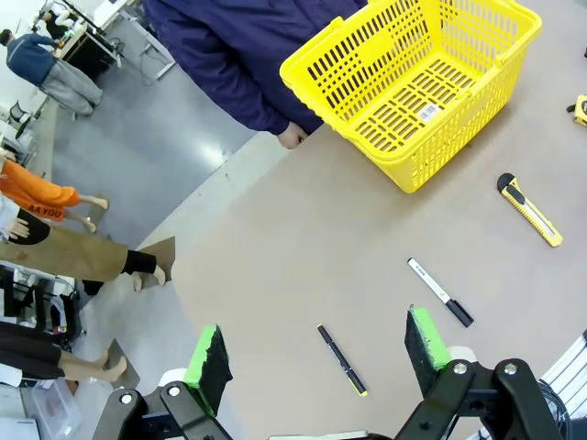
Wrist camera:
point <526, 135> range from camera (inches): 17.9
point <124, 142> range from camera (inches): 107.3
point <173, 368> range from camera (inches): 64.5
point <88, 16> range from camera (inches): 120.0
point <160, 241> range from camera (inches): 79.7
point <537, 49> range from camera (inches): 19.1
